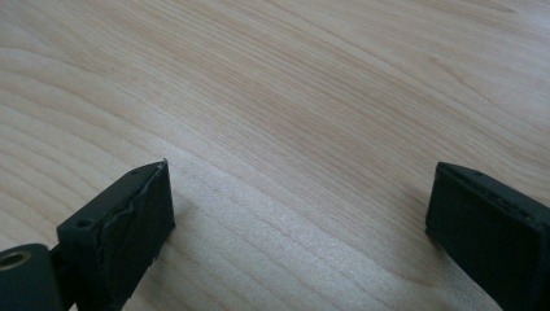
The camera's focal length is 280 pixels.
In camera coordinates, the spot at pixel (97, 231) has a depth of 5.5 centimetres.
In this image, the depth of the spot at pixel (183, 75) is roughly 13.0 centimetres.
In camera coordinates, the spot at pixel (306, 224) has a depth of 9.9 centimetres.
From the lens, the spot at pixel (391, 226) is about 9.9 centimetres away.
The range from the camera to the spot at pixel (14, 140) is 11.3 centimetres.
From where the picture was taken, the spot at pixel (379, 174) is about 10.8 centimetres away.
